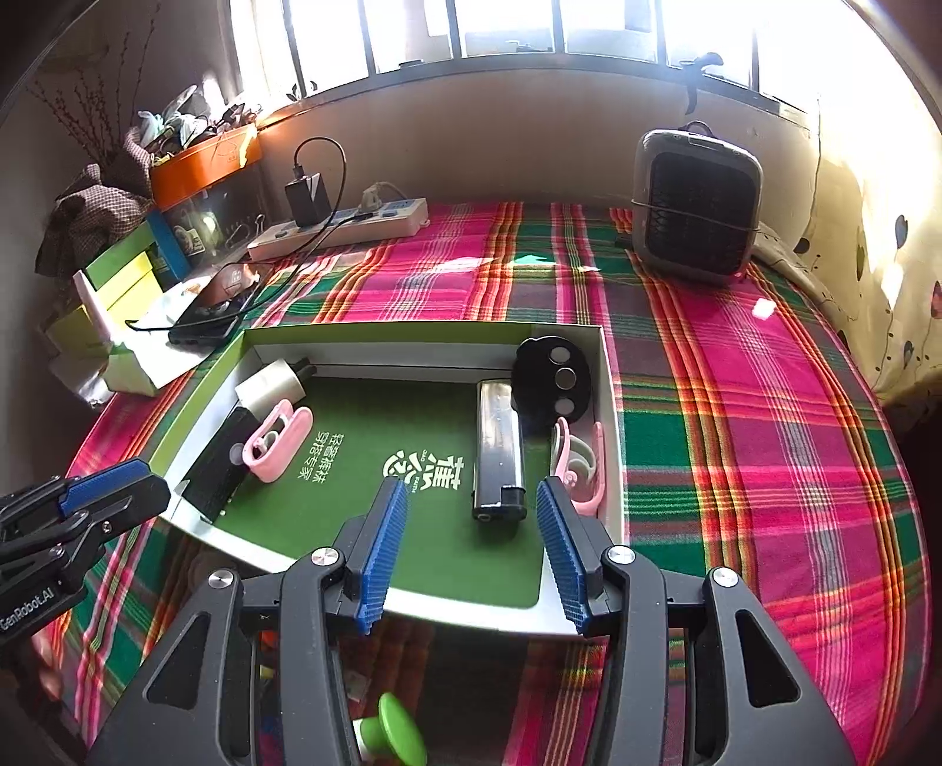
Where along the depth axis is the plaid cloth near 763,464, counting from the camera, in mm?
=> The depth is 148 mm.
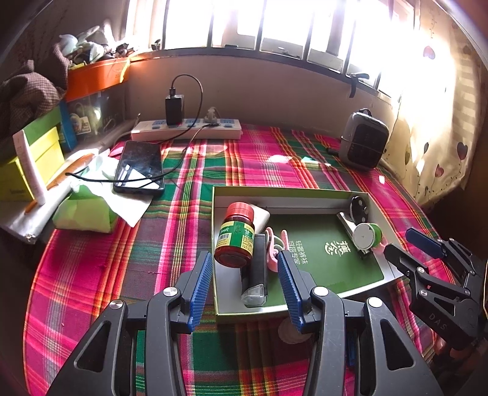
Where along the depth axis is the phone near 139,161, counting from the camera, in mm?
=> The depth is 265 mm.
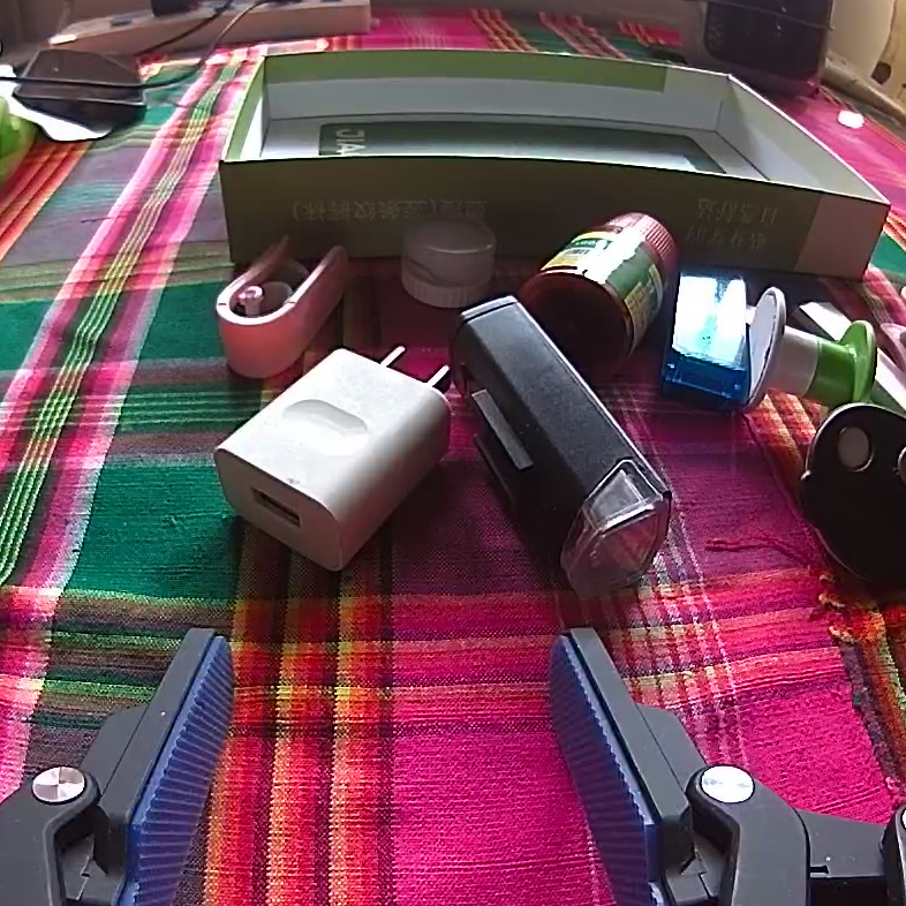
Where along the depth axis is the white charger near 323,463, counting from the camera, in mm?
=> The depth is 132 mm.
